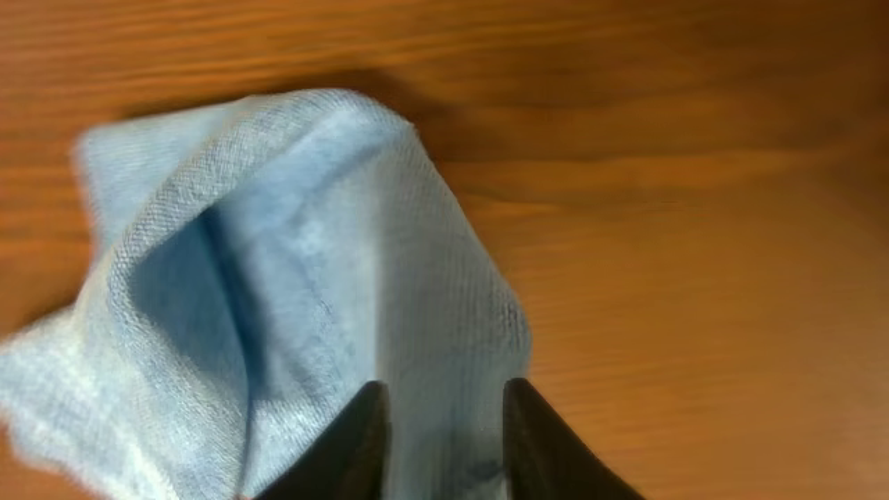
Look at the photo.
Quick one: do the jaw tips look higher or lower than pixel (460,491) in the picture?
Higher.

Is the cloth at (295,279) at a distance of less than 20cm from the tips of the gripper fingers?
Yes.

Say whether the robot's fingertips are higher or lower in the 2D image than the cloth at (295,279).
Lower.

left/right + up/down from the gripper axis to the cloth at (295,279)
6.8cm to the left / 2.8cm down.

